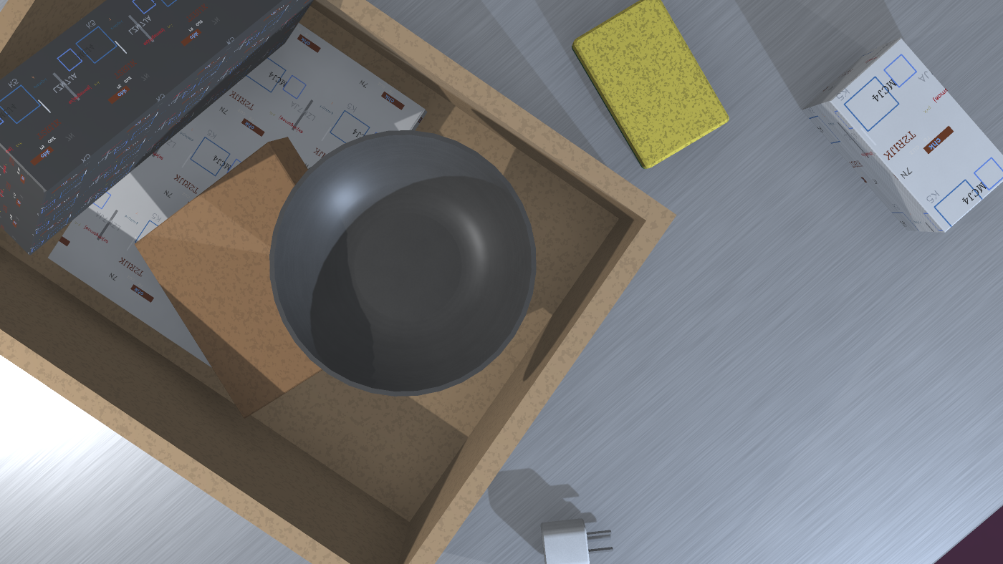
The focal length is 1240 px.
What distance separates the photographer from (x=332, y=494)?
86.7 cm

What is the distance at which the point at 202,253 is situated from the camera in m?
0.842

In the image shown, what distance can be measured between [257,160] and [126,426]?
0.619ft

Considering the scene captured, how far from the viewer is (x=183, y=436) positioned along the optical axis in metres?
0.780

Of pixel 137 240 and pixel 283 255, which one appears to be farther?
pixel 137 240

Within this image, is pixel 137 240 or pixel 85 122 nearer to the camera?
pixel 85 122

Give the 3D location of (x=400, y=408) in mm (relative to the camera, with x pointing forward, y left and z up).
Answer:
(919, 75, -94)

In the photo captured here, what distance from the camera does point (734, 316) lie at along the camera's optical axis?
0.919 metres

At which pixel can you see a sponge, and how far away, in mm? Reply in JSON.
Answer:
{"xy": [650, 81], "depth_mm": 882}

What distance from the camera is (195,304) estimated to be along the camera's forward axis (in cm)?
85.5

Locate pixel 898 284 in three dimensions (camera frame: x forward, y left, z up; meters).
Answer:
(0.918, -0.293, -0.002)

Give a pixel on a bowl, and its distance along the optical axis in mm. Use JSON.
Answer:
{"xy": [402, 263], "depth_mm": 801}

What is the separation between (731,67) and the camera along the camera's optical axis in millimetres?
909

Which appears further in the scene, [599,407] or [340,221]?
[599,407]

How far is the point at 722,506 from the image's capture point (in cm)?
92.8

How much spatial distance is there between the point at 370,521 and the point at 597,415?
18.6 cm

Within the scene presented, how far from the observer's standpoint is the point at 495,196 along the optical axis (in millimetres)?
777

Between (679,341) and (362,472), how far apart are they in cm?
25.4

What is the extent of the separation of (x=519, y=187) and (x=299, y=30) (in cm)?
19.3
